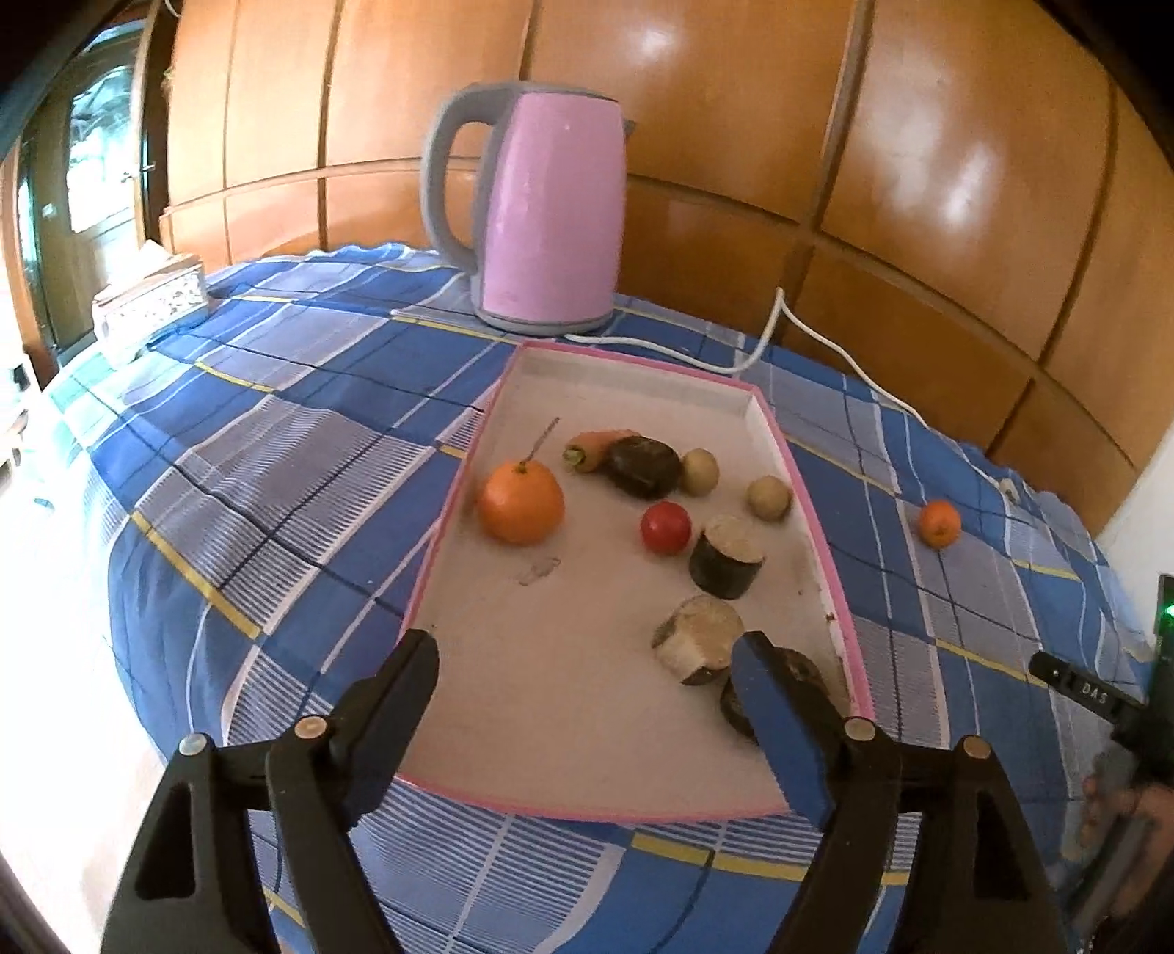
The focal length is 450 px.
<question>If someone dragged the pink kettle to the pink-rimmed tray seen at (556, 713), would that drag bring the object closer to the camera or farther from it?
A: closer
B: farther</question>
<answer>A</answer>
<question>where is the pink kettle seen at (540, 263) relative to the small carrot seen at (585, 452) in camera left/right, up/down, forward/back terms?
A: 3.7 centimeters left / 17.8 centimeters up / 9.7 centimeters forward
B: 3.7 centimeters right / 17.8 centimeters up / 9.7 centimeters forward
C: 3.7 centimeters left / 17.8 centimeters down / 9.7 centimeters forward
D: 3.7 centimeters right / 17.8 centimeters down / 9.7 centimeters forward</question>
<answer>A</answer>
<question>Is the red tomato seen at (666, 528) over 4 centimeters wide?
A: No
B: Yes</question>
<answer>A</answer>
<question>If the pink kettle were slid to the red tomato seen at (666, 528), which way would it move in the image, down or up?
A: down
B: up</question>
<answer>A</answer>
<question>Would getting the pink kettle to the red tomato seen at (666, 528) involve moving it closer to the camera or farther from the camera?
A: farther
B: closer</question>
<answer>B</answer>
